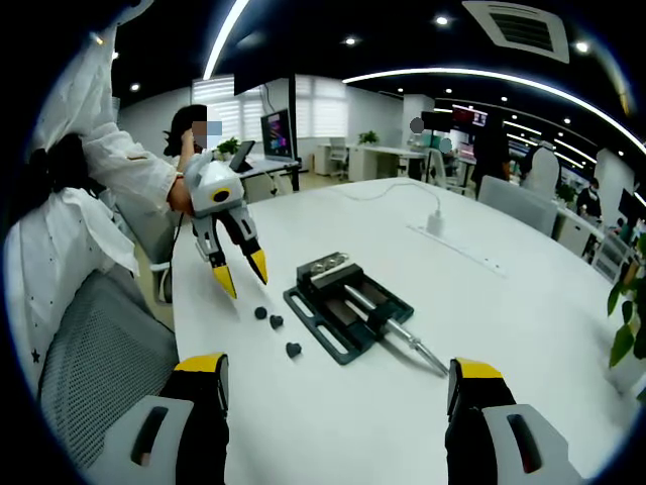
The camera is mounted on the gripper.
Q1. Quick one: depth of point column 344, row 115? (Unit: centimeters)
A1. Around 454.6 cm

Q2. So how far away from us is point column 305, row 174 in this picture? (Unit: centimeters)
A2. Around 485.1 cm

Q3. Tell me the distance from the camera to point column 350, row 290. (Unit: centimeters)
A3. Around 28.2 cm

Q4. How far from point column 305, row 174 is point column 219, row 327? (Unit: centimeters)
A4. Around 508.0 cm

Q5. Let me know the depth of point column 154, row 240. (Unit: centimeters)
A5. Around 71.7 cm

Q6. Distance from point column 369, row 116 to point column 350, row 290? (Unit: centimeters)
A6. Around 613.4 cm

Q7. What's the distance from my viewpoint to point column 219, row 327? (Unit: centimeters)
A7. Around 26.0 cm

Q8. Please report the distance between the lens and point column 369, row 116. (Unit: centimeters)
A8. Around 490.2 cm

